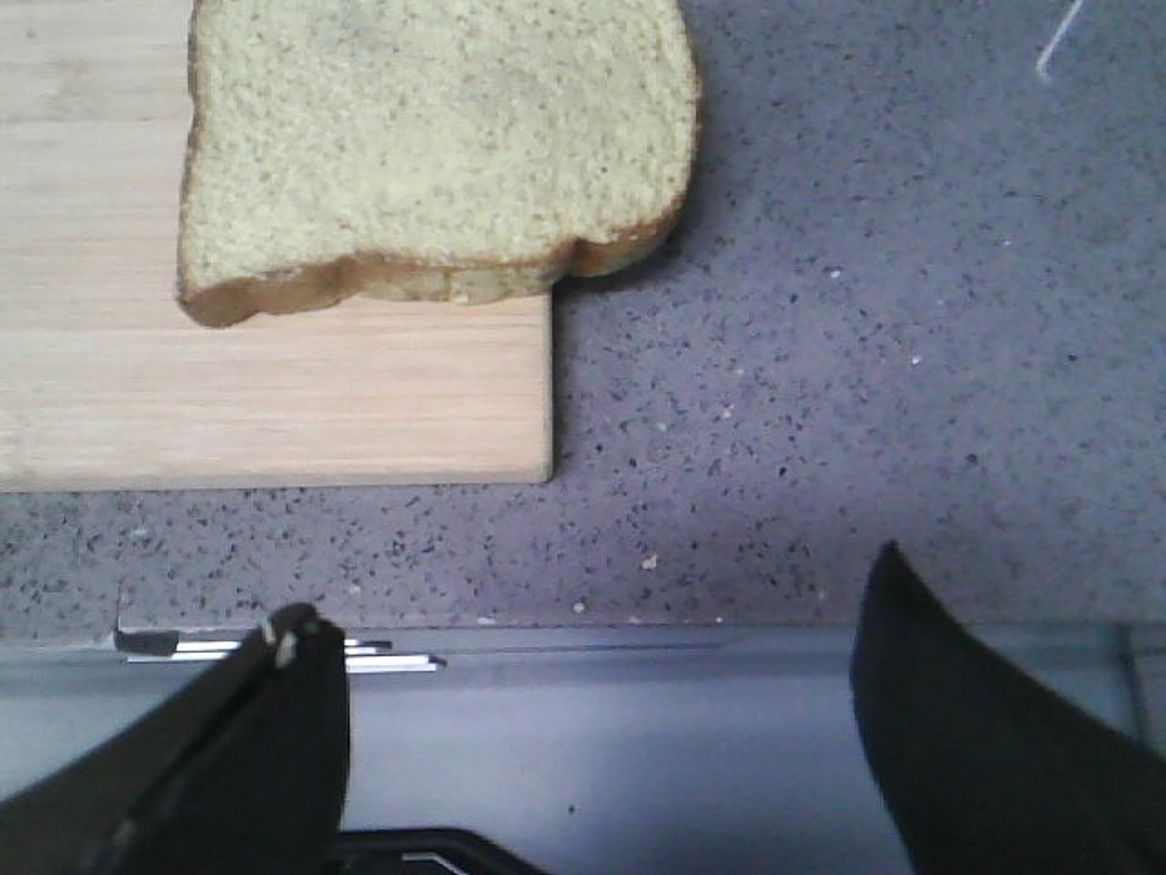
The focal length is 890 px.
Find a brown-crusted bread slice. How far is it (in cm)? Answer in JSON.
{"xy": [463, 150], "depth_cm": 24.6}
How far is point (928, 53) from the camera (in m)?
0.30
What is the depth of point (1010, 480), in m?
0.25
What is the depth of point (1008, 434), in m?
0.26
